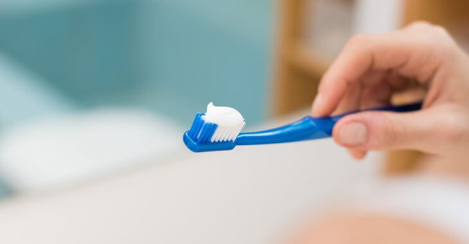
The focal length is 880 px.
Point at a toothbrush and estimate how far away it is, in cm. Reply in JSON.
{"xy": [230, 135], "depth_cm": 47.2}
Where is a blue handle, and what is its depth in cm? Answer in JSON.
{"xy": [308, 128], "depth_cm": 51.2}
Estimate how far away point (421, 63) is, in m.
0.587
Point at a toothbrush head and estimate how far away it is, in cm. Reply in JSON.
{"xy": [214, 130], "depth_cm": 45.9}
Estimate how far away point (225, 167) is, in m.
0.764
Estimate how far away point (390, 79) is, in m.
0.626
